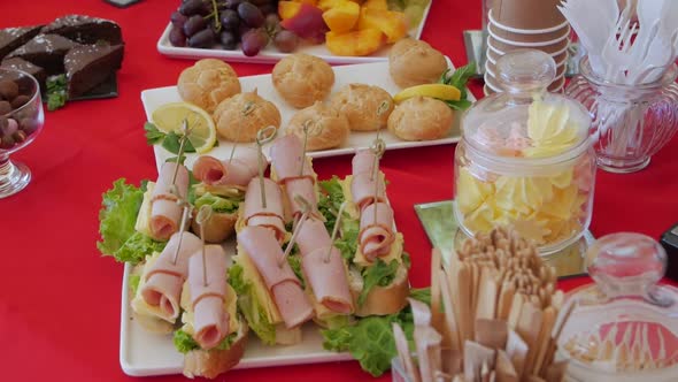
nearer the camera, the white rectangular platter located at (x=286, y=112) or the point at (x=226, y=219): The point at (x=226, y=219)
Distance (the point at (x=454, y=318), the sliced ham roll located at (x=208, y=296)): 0.213 m
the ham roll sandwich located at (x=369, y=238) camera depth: 1.090 m
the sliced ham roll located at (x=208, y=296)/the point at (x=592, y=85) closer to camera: The sliced ham roll located at (x=208, y=296)
